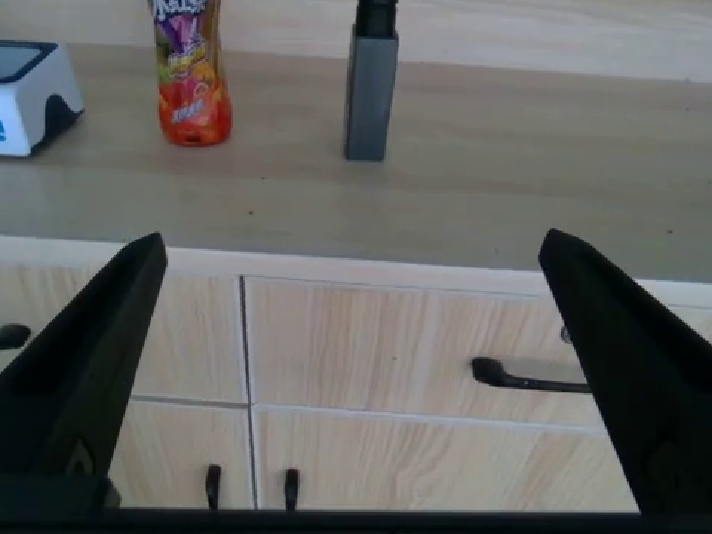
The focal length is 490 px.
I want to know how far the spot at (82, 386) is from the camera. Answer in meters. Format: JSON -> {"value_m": 0.074}
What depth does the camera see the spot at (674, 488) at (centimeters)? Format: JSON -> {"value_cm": 8.0}
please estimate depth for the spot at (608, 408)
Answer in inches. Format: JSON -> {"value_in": 3.9}
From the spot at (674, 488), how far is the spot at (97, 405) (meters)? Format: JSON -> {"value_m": 0.095}
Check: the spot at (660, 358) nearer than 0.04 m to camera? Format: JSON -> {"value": false}
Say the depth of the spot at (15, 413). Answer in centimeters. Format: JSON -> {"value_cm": 6.6}
